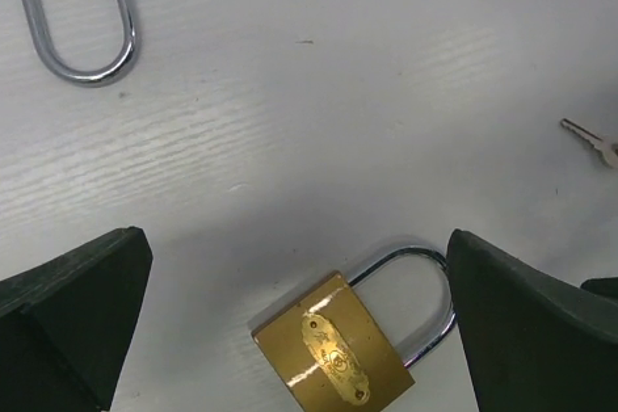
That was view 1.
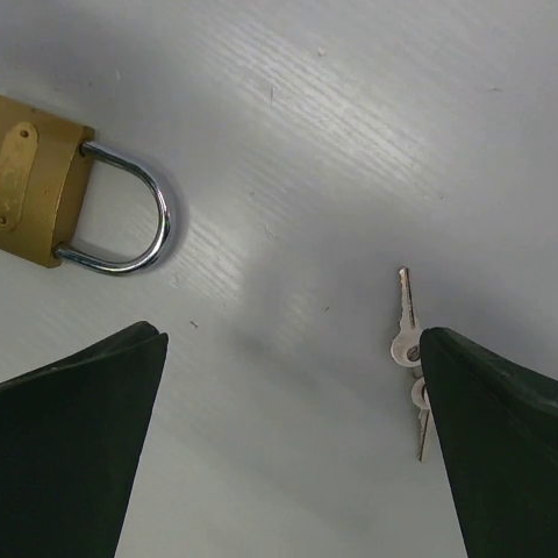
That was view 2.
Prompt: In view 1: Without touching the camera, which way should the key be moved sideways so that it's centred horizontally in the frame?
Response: Left

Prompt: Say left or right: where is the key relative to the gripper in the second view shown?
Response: Right

